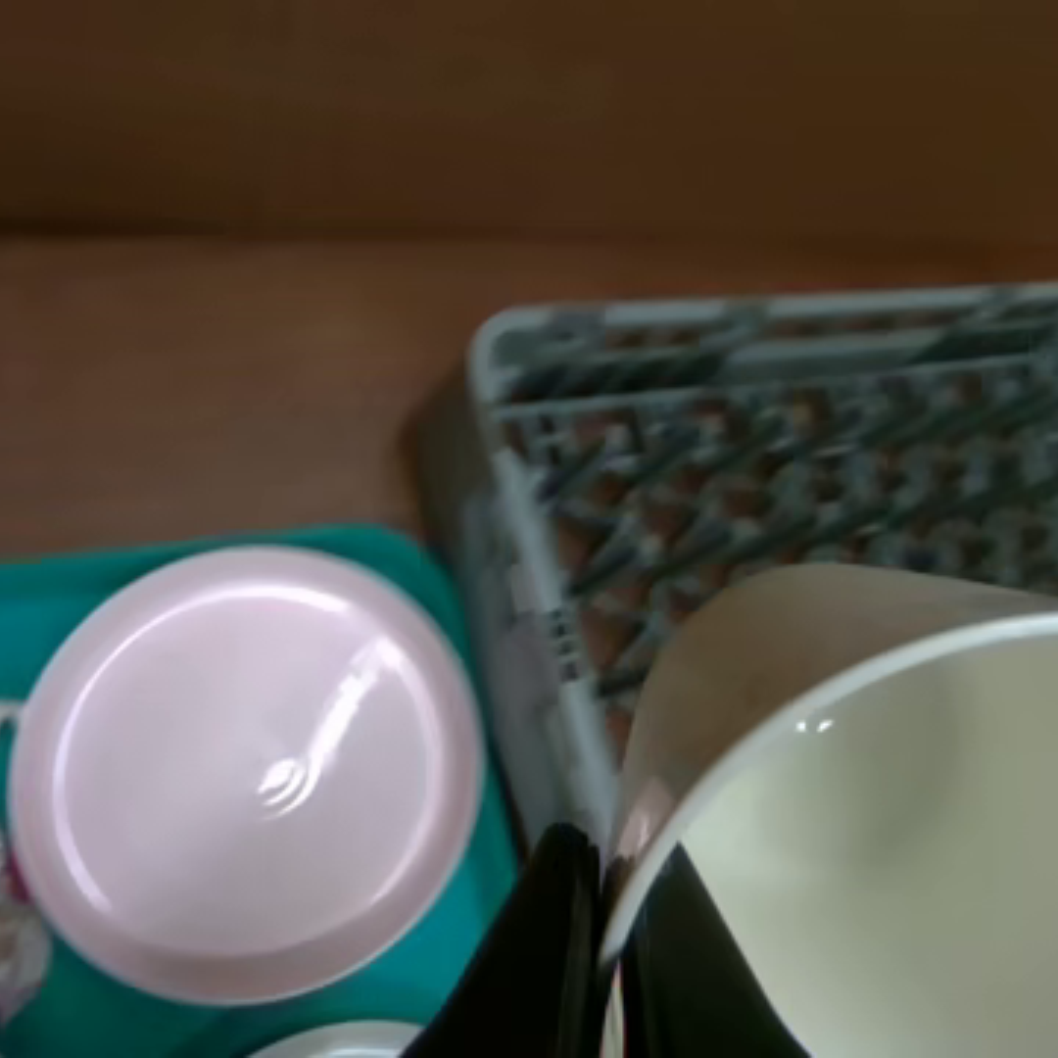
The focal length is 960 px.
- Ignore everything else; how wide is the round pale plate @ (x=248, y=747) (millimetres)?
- 185 millimeters
